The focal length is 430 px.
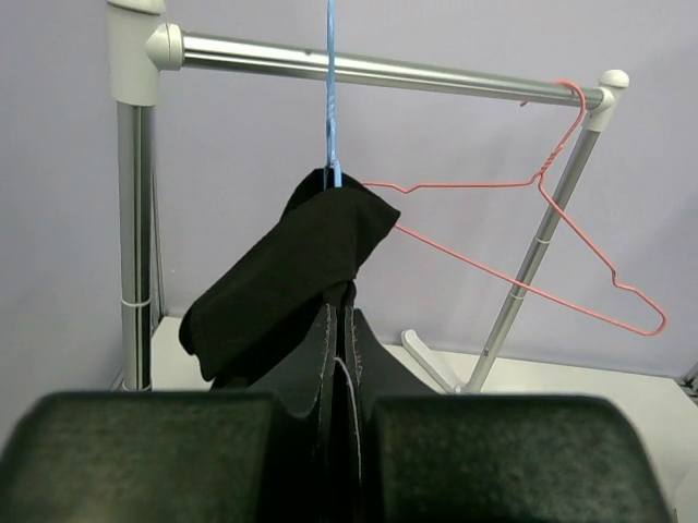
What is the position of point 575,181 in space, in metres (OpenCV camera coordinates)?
(0.276, -0.104, 0.518)

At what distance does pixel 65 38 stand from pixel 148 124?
0.310 meters

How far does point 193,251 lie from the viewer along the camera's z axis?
2.544 ft

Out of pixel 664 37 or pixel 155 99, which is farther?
pixel 664 37

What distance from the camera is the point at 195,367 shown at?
2.386 ft

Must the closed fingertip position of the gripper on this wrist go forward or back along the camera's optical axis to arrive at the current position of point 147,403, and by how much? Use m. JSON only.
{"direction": "back", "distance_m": 0.115}

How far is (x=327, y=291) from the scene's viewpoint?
0.530 ft

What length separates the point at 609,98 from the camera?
45.5 cm

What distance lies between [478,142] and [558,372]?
53.2cm

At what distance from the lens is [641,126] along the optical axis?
66.7 centimetres

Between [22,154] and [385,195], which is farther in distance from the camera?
[385,195]

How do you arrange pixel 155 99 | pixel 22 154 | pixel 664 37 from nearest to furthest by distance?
pixel 155 99 → pixel 22 154 → pixel 664 37

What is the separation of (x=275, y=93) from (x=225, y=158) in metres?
0.135

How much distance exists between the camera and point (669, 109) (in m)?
0.655

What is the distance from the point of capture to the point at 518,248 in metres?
0.782

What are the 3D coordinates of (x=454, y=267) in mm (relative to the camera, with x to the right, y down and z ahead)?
(196, 4, 803)

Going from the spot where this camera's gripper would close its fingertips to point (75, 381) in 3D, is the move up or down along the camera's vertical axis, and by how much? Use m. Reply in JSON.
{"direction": "down", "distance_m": 0.143}

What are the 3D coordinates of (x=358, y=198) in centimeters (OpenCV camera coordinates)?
(0.3, -2.9, 18.7)

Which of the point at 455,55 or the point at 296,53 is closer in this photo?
the point at 296,53

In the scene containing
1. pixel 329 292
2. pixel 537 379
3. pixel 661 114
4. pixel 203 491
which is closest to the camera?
pixel 203 491

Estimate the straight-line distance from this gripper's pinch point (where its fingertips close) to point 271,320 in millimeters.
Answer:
32

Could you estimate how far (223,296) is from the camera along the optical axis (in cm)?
17.6

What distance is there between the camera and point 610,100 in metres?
0.457

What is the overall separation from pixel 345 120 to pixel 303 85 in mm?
80

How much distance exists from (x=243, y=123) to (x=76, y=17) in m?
0.240

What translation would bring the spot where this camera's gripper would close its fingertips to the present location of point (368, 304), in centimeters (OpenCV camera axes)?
(3.7, 5.8, 69.6)

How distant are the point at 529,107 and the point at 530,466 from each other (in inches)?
28.31
